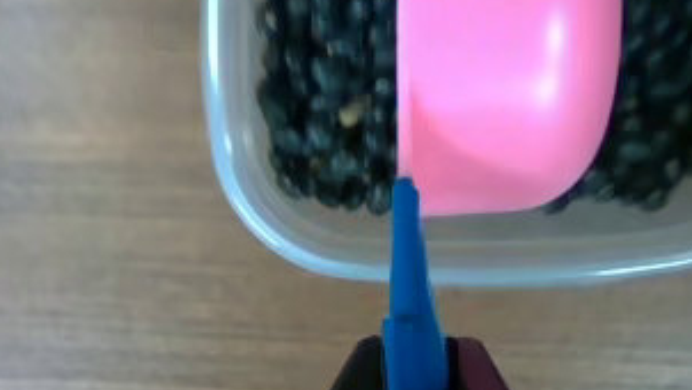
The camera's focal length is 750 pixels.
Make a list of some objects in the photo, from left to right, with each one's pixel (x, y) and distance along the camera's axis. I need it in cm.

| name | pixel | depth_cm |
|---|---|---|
| black bean | [287, 141] | 21.2 |
| black bean | [319, 136] | 21.4 |
| black bean | [328, 74] | 21.0 |
| black bean | [379, 196] | 21.8 |

